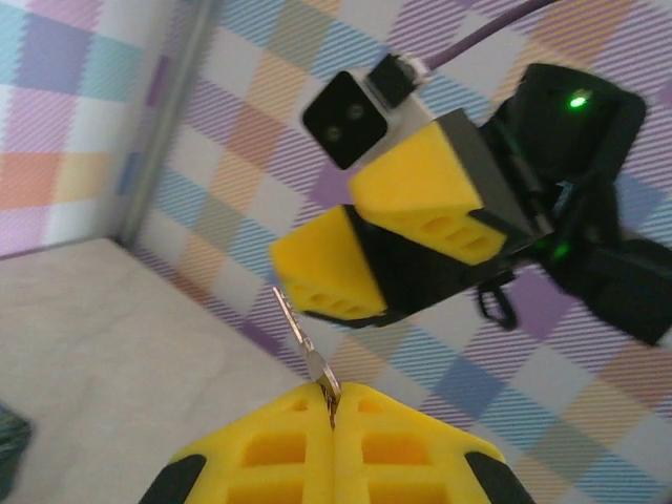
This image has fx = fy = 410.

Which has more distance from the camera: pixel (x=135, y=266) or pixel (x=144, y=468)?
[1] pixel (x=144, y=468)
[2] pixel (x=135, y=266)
[2]

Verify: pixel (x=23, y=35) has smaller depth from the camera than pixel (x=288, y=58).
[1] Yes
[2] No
[1]

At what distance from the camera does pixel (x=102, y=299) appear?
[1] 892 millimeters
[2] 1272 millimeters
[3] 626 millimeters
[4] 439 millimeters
[3]

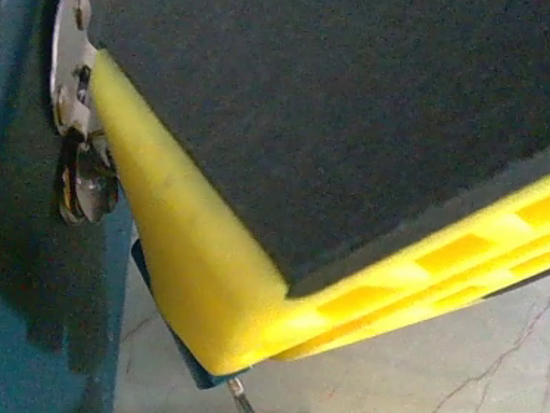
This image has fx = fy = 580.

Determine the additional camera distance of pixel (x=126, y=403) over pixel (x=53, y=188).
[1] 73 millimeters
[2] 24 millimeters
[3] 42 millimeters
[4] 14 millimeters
[3]

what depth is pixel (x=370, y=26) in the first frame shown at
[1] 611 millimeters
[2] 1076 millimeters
[1]

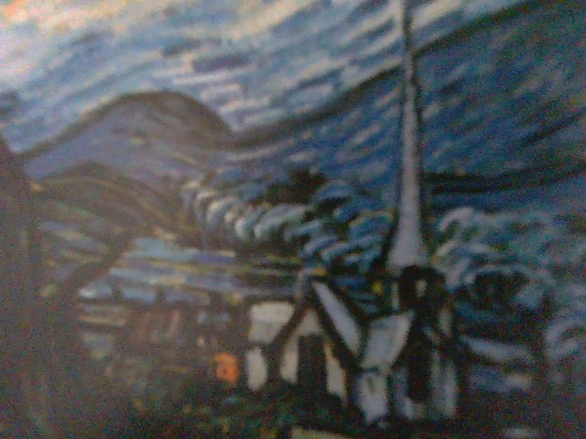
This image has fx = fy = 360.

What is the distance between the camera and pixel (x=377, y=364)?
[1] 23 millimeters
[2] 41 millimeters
[2]

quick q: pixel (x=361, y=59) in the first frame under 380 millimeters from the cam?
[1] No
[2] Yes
[1]

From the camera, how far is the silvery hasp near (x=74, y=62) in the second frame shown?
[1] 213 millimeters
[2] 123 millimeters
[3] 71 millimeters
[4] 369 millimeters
[3]

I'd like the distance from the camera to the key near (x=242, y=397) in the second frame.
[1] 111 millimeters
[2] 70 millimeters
[1]

